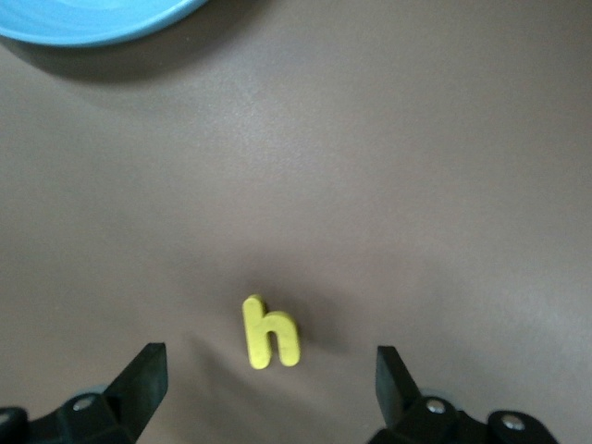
distance, fingertips to the plate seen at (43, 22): 19 cm
